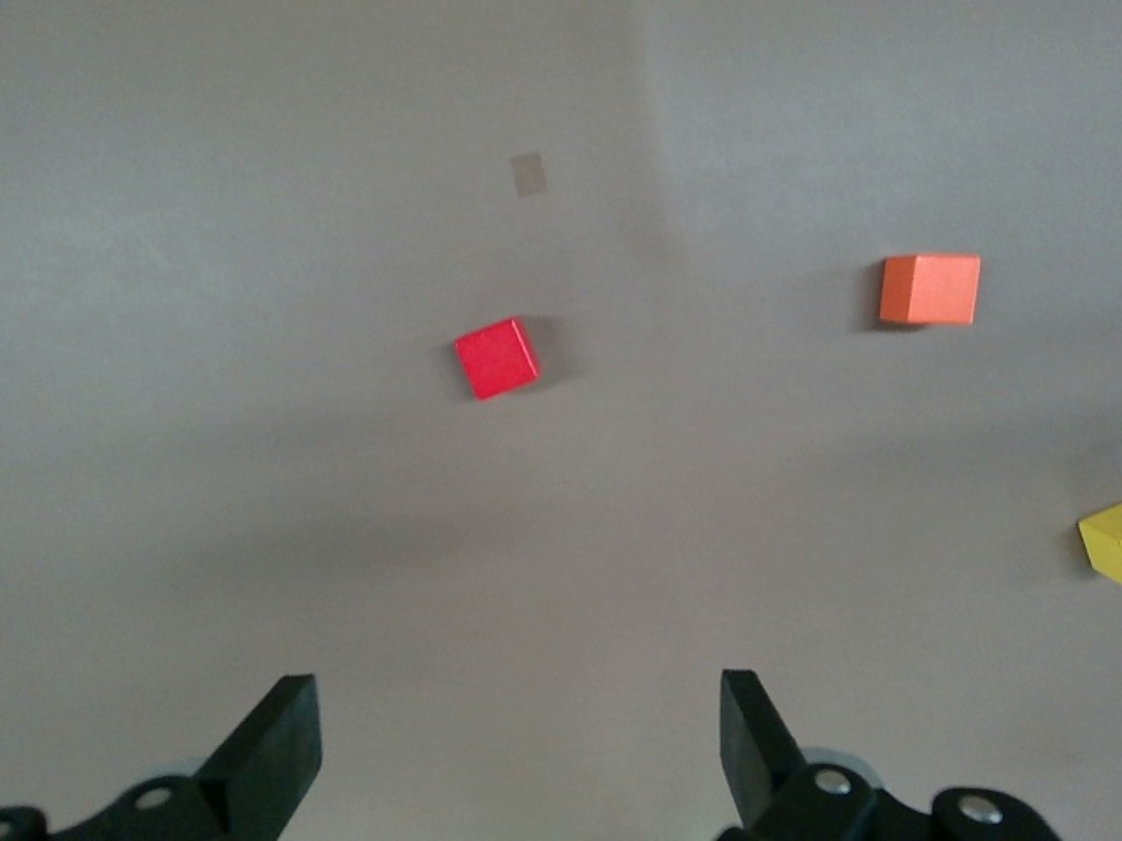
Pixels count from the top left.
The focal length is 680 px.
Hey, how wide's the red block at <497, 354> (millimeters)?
53 millimetres.

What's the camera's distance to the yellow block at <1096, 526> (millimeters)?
565 millimetres.

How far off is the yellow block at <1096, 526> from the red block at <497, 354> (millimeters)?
519 millimetres.

